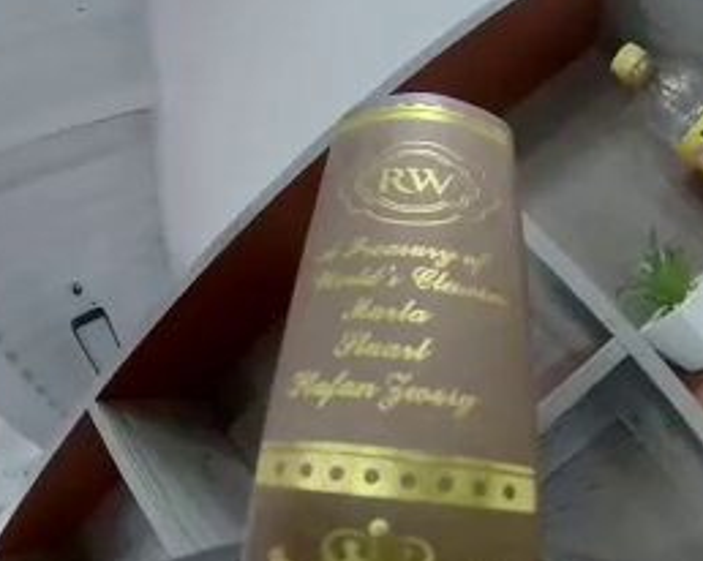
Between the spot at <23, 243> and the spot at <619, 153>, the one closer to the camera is the spot at <619, 153>.
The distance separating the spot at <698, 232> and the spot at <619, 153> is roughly 0.10 m.
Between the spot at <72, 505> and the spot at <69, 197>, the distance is 1.83 m.
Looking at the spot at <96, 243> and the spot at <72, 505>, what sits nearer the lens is the spot at <72, 505>.
